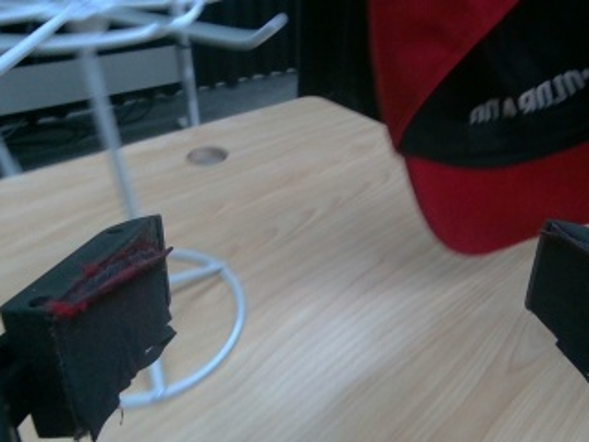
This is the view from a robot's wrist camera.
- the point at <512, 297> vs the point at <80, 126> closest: The point at <512, 297>
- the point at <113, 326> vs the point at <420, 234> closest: The point at <113, 326>
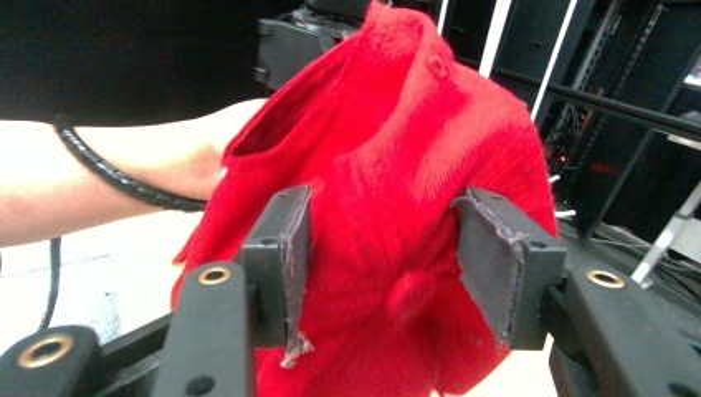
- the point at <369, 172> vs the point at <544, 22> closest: The point at <369, 172>
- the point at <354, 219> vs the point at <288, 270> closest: The point at <288, 270>
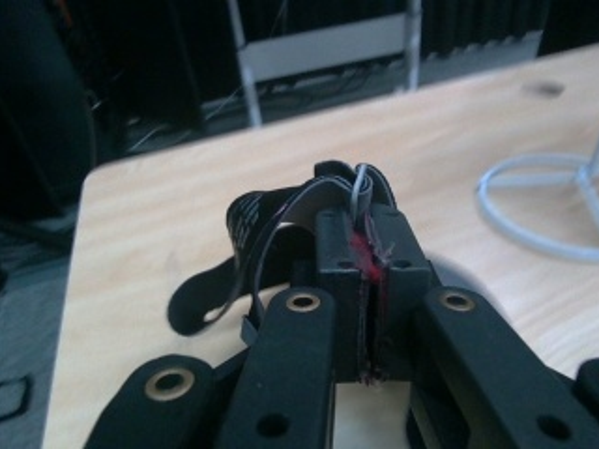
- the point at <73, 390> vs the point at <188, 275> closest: The point at <73, 390>
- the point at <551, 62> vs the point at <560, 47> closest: The point at <551, 62>
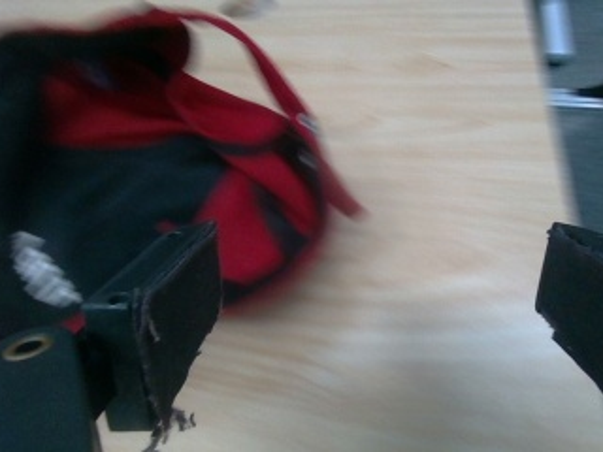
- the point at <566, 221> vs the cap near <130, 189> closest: The point at <566, 221>
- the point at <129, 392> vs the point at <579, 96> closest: The point at <129, 392>
